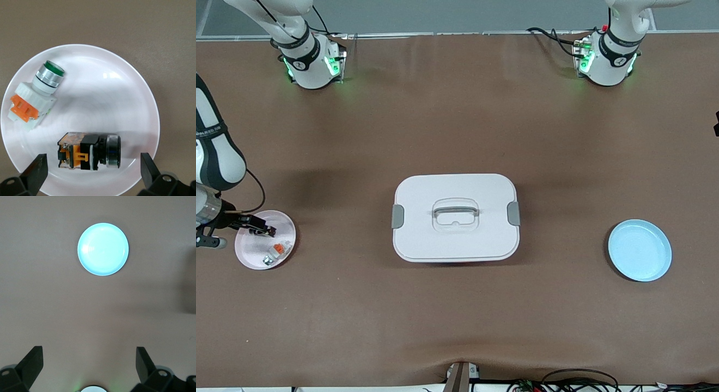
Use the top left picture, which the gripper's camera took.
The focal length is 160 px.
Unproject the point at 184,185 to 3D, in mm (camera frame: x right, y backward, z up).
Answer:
(58, -101, -58)

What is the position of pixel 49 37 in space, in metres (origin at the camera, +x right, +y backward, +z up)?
(-0.058, -0.192, 0.073)

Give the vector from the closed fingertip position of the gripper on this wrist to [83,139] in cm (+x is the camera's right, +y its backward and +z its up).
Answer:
(-1.1, -1.0, 1.5)

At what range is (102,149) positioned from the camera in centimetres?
16.8

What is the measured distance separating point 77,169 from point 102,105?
0.089 meters

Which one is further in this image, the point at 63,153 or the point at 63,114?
the point at 63,114

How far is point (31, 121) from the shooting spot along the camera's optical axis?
0.181m

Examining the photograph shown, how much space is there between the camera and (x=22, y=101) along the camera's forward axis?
172mm

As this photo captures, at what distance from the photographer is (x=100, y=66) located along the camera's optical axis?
181mm

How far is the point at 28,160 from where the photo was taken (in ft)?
0.664

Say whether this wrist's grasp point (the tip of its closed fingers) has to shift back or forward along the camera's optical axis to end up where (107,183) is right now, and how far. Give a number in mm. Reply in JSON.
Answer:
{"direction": "forward", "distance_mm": 27}

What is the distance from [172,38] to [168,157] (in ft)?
0.454

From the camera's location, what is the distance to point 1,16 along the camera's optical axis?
19.7cm

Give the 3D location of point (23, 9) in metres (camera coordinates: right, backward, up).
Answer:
(-0.089, -0.192, 0.106)

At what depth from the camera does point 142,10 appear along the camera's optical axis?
17.2 centimetres

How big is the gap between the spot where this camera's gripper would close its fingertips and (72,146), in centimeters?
2.5

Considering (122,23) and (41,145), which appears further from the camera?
(41,145)

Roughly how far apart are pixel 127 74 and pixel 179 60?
61 millimetres

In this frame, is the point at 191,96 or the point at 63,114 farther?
the point at 63,114

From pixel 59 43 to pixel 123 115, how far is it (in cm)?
11.4

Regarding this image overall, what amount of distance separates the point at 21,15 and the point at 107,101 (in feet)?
0.480

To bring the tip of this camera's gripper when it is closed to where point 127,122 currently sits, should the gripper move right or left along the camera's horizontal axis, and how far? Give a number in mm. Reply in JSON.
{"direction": "right", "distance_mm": 39}

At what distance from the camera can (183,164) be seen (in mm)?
182

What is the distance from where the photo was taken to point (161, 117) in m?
0.181

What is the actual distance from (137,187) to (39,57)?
0.196m
